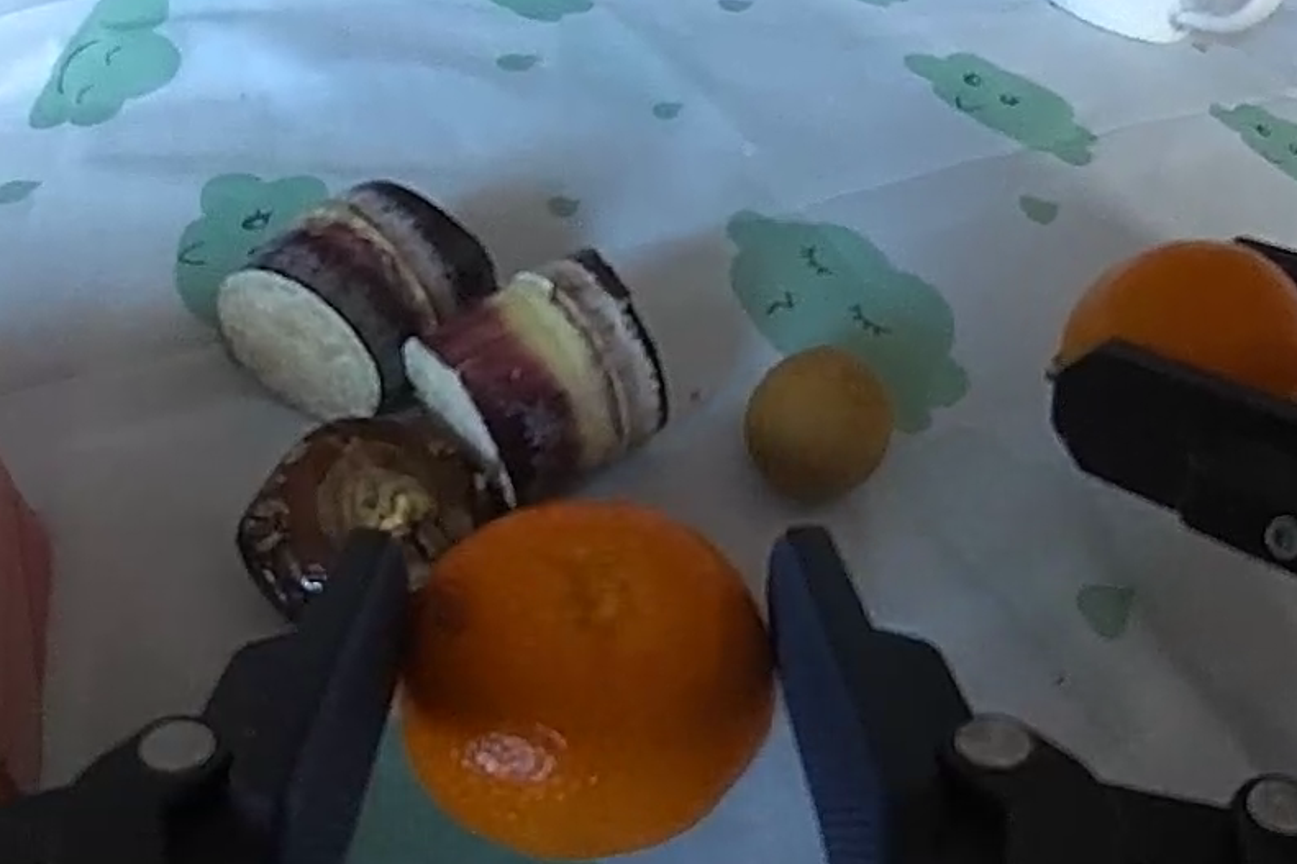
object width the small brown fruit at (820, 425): 3 centimeters
